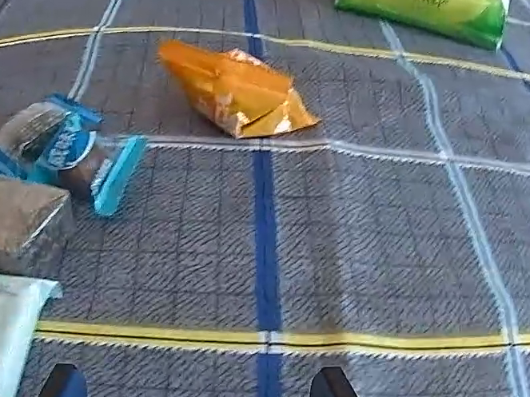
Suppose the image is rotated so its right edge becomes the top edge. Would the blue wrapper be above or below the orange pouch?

below

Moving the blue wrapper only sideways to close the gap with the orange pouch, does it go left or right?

right

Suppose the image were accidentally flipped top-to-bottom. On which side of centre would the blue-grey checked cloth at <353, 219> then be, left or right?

right

